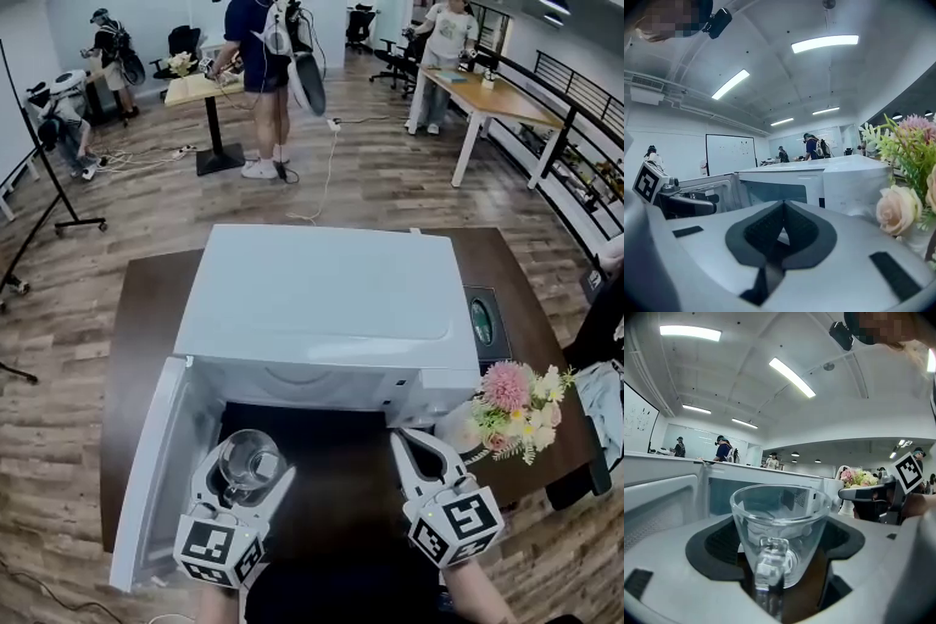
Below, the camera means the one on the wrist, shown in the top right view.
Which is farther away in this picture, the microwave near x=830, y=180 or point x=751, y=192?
point x=751, y=192
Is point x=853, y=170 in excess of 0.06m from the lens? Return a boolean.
true
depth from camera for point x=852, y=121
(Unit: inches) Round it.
160in
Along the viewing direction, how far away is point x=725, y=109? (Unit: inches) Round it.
129in
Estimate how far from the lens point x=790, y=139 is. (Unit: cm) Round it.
546cm
